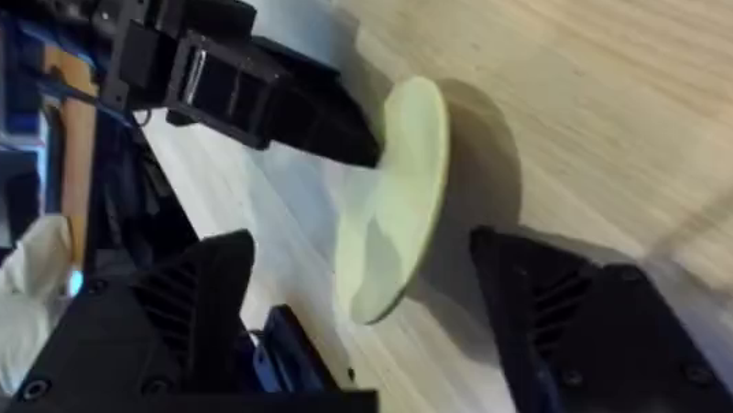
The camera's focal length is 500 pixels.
The point at column 576, row 226 lies at roughly 19 cm from the camera.
Of the two, the point at column 339, row 240 and the point at column 591, row 328, the one nearest the camera is the point at column 591, row 328.
The distance from the camera to the point at column 89, row 241 comes out to 130 cm.
